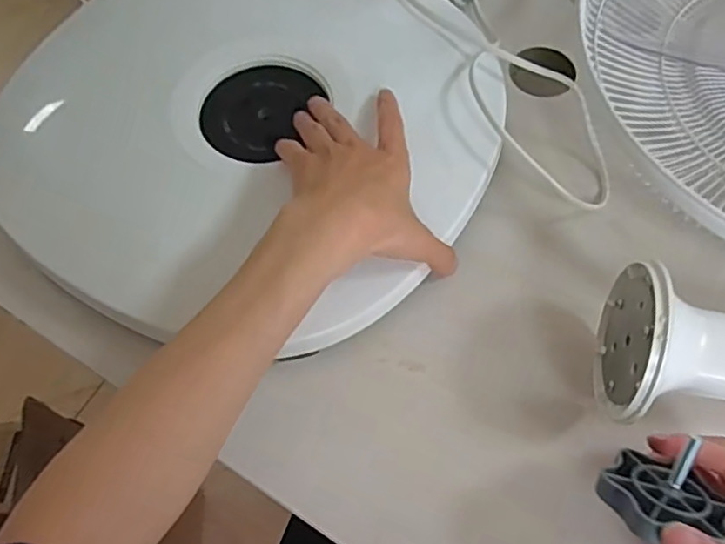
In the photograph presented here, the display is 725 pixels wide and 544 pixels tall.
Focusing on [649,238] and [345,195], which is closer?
[345,195]

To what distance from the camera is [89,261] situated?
1.563 ft

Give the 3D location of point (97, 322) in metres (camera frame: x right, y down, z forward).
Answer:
(-0.192, 0.038, 0.470)

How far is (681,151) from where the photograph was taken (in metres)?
0.494

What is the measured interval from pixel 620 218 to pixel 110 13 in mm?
471

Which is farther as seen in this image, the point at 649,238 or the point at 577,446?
the point at 649,238

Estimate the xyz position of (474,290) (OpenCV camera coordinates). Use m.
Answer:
(0.088, 0.015, 0.480)

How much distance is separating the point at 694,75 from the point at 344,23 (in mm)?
301

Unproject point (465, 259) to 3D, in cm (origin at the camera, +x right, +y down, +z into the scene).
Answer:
(8.2, -0.8, 49.0)

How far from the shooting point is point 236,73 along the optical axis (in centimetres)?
54.4

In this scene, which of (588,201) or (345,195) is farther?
(588,201)

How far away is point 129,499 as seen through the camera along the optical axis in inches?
13.05

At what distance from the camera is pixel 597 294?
468 mm

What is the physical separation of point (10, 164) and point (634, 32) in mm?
523

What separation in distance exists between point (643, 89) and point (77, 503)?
0.510m

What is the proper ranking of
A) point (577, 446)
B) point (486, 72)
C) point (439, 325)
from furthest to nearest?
point (486, 72) > point (439, 325) > point (577, 446)

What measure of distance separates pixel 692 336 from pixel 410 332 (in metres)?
0.196

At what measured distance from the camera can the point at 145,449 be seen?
1.102 ft

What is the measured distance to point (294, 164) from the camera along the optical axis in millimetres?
441

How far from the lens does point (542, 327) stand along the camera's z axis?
0.464 metres

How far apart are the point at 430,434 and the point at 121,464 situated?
0.207 m

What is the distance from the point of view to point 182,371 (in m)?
0.343

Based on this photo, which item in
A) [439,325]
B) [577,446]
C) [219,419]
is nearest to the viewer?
[219,419]
